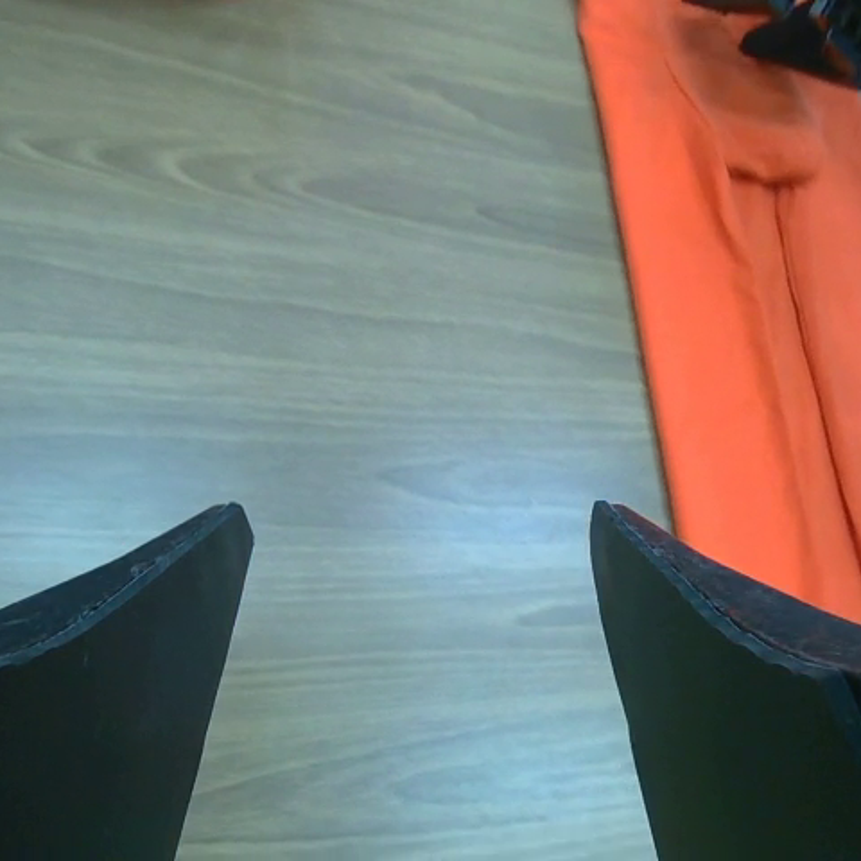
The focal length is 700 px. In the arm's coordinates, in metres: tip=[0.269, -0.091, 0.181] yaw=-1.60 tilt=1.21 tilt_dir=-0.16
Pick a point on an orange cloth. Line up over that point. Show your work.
Orange cloth: pixel (813, 470)
Spot straight below the gripper: (304, 587)
Offset right in the picture ~ 0.295 m
Offset up in the picture ~ 0.076 m
Picture right, in the arm's axes = (cos(yaw), sin(yaw)) = (cos(-1.60), sin(-1.60)) = (-0.029, -1.000)
Picture up, in the arm's axes = (-sin(yaw), cos(yaw)) = (1.000, -0.029)
Move = offset right * picture right + offset up * picture up = 0.295 * (-0.029, -1.000) + 0.076 * (1.000, -0.029) = (0.067, -0.297) m
Goal = tip + move = (0.269, -0.091) + (0.067, -0.297) = (0.336, -0.388) m
Distance to move = sqrt(0.067**2 + (-0.297)**2) = 0.304 m
Lined up before moving (within 0.02 m)? 0.304 >= 0.02, so no
